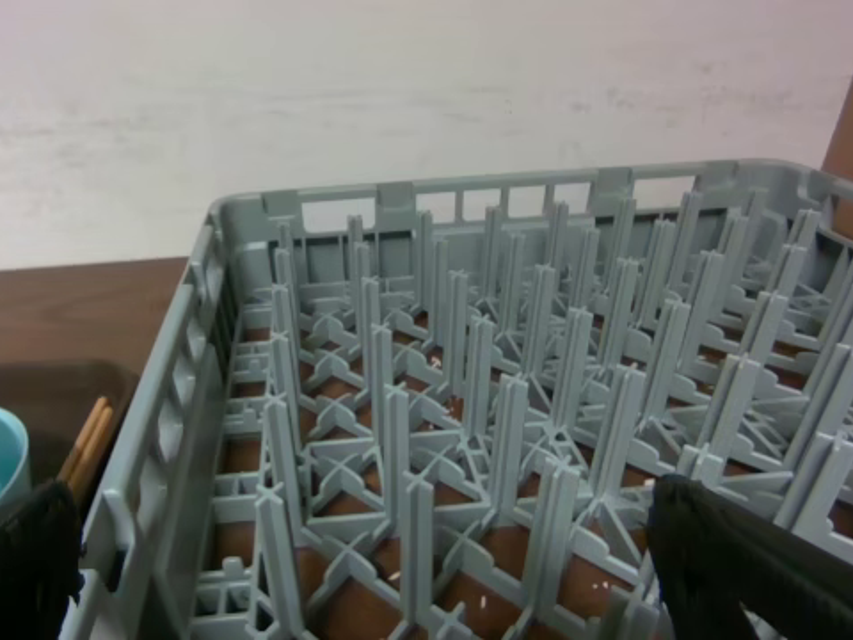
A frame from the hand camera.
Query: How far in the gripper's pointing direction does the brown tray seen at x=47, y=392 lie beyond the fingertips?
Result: Approximately 11.0 inches
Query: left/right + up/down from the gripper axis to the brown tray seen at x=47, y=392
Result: Left 8.7 inches, then down 5.8 inches
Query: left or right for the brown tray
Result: Left
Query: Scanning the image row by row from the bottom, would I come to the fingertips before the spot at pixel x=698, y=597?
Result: No
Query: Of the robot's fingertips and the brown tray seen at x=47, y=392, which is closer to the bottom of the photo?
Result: The robot's fingertips
